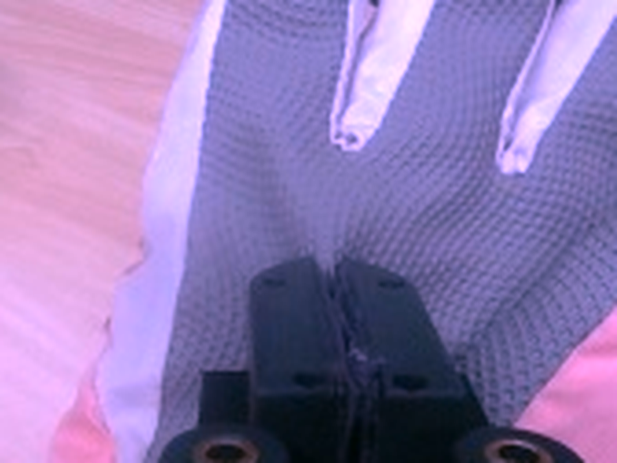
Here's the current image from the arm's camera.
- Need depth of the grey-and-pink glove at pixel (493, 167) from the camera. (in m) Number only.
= 0.150
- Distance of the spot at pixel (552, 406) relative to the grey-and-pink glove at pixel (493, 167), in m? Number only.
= 0.050
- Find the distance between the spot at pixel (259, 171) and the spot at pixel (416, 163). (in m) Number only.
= 0.029
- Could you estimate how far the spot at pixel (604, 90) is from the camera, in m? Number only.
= 0.148
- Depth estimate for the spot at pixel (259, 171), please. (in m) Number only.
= 0.143
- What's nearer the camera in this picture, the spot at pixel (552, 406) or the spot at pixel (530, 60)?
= spot at pixel (552, 406)
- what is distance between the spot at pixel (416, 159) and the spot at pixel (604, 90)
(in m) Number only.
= 0.035
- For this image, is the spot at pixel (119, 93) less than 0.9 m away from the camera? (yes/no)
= yes
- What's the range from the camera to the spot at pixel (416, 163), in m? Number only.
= 0.147
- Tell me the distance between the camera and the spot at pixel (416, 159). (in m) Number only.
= 0.147
